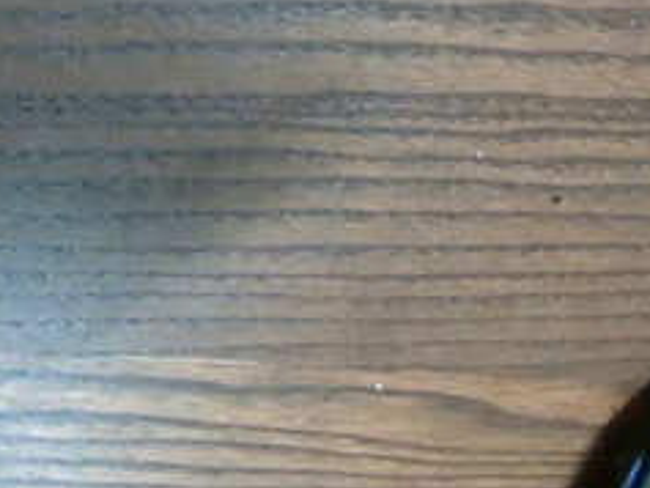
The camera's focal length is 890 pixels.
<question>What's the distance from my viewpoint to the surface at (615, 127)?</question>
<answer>Roughly 19.1 cm.</answer>
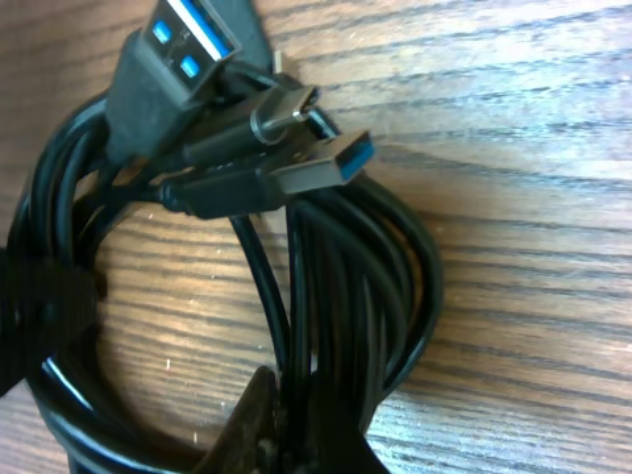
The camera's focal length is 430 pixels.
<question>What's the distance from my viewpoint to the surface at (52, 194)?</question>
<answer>Roughly 10.9 cm.</answer>
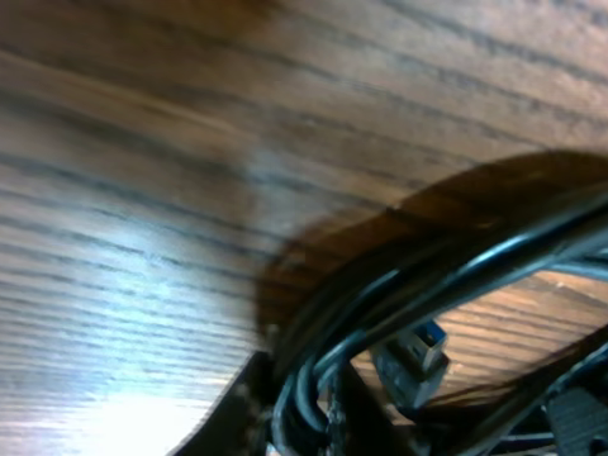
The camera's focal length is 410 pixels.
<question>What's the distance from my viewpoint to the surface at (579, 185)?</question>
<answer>Roughly 7.6 cm.</answer>
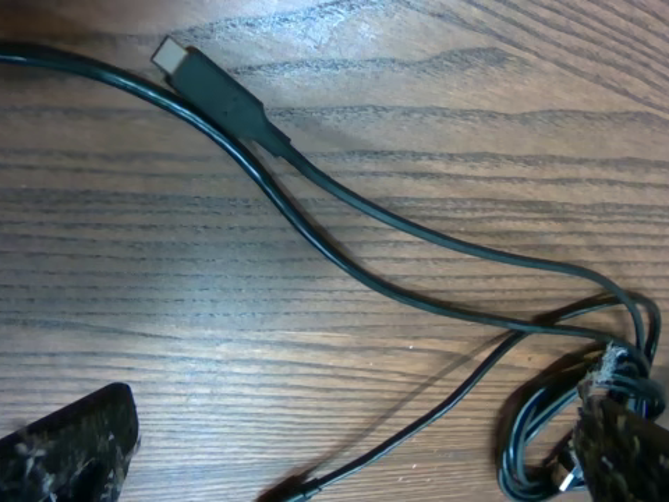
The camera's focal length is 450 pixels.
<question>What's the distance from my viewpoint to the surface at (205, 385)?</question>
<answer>Roughly 17.8 cm.</answer>
